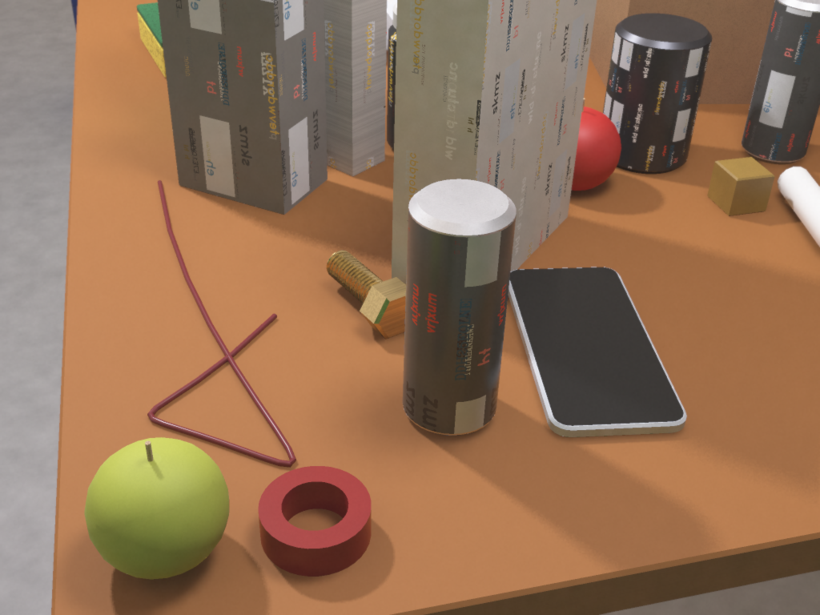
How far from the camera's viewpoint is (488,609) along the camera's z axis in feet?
1.52

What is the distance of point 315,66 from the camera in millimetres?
723

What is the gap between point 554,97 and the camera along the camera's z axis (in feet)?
2.12

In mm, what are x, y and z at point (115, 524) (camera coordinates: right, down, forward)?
(-126, 93, 431)

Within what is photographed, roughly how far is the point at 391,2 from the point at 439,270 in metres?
0.61

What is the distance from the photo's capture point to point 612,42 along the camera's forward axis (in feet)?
3.07

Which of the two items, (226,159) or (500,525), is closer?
(500,525)

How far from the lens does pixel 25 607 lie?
5.084 feet

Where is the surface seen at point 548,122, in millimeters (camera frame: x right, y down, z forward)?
(90, -120, 651)

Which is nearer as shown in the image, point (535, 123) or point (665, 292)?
point (535, 123)

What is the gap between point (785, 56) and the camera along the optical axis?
2.570 ft

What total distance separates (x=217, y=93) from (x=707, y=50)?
371 mm

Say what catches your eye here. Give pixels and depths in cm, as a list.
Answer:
- bolt (371, 293): 61.2 cm
- cube (740, 186): 74.5 cm

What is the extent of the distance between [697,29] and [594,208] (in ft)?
0.53

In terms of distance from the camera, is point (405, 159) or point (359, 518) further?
point (405, 159)

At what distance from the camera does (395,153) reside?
597 mm

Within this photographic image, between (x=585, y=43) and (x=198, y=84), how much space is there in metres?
0.27

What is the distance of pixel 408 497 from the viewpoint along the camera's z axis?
0.51 metres
